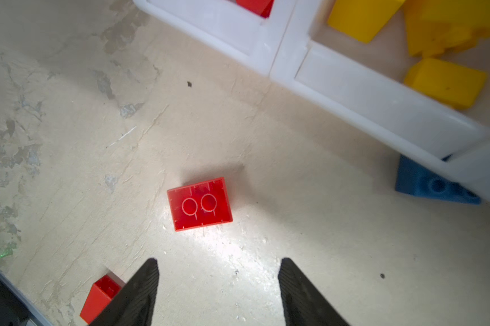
Input: In the wrist-mounted camera's frame, is an up or a down shift needed to point at the blue wedged brick seen at (433,184)? Answer in a sentence.
Output: The gripper, to aim squarely at the blue wedged brick seen at (433,184), must move in the image up.
Input: Advance the TCP 12 centimetres along its approach direction: would it remain short of the short red plastic brick seen at (199,204)? True or false?
Output: False.
Input: Tell me the sideways distance I'd have to cover to line up with the blue wedged brick seen at (433,184). Answer in a sentence.
Output: Measured sideways from the fingers, the position of the blue wedged brick seen at (433,184) is 13 centimetres to the right.
Input: Approach-axis distance from fingertips to the blue wedged brick seen at (433,184), please. Answer in a sentence.
Output: The axial distance from the jaws to the blue wedged brick seen at (433,184) is 3 centimetres.
Input: If you want to line up with the short red plastic brick seen at (199,204), is it a left or a right move? Answer in a sentence.
Output: Compared with the jaws, the short red plastic brick seen at (199,204) is off to the left.
